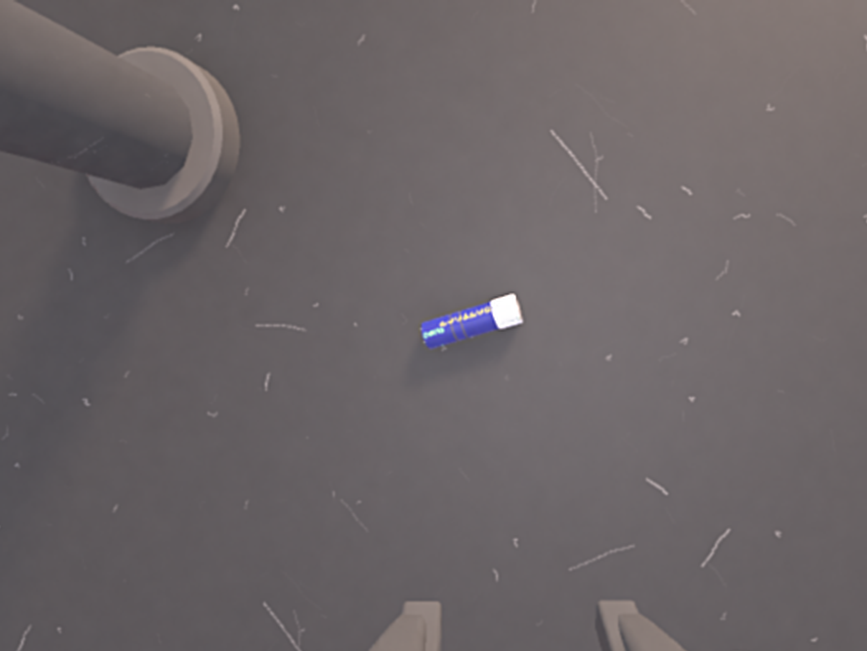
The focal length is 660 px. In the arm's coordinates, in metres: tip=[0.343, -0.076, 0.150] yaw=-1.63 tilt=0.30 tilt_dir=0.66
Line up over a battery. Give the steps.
Battery: pixel (472, 322)
Going straight down, the gripper lands at: (569, 440)
Offset right in the image ≈ -0.048 m
Offset up in the image ≈ 0.061 m
Image right, in the arm's axes = (cos(yaw), sin(yaw)) = (cos(-1.63), sin(-1.63)) = (-0.059, -0.998)
Image up, in the arm's axes = (-sin(yaw), cos(yaw)) = (0.998, -0.059)
Move = offset right × image right + offset up × image up = -0.048 × (-0.059, -0.998) + 0.061 × (0.998, -0.059) = (0.064, 0.044) m
Target = tip + move = (0.343, -0.076) + (0.064, 0.044) = (0.407, -0.032) m
Length of the move = √(0.064² + 0.044²) = 0.078 m
Lined up before the move (within 0.02 m)? 0.078 ≥ 0.02, so no
